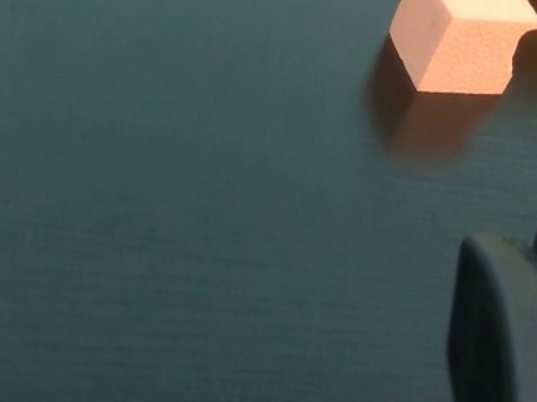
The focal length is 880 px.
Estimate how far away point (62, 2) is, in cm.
34.0
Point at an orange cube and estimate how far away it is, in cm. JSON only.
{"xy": [464, 15], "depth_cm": 31.7}
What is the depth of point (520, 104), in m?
0.343
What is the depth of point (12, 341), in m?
0.230
